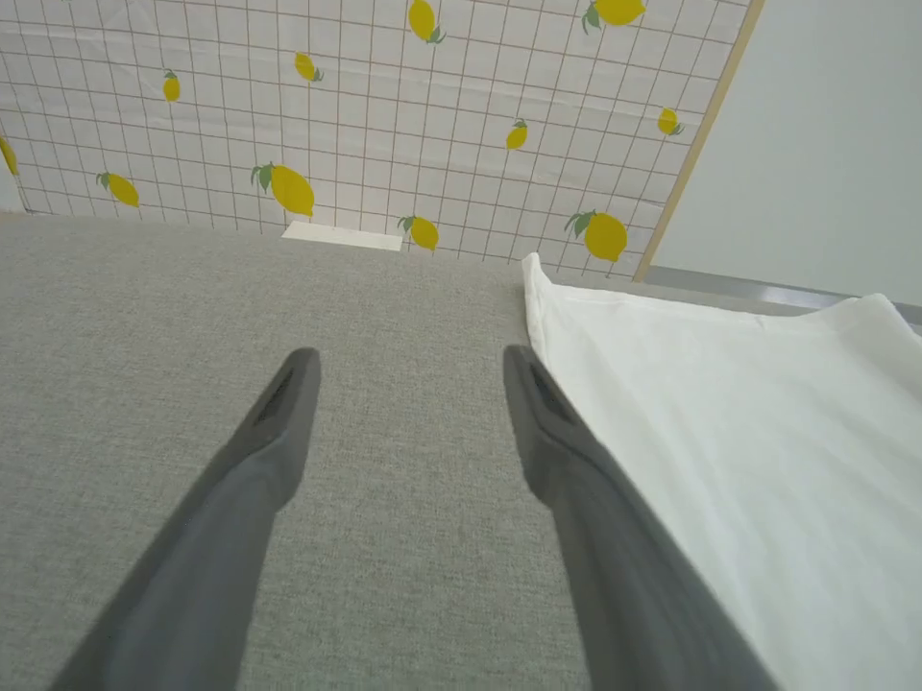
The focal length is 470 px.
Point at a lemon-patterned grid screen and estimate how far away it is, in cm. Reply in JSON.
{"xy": [358, 116], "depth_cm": 80.1}
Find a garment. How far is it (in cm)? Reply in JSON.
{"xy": [742, 440], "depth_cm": 24.3}
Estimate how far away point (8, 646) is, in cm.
14.6
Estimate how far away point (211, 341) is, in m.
0.274
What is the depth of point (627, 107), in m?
0.749
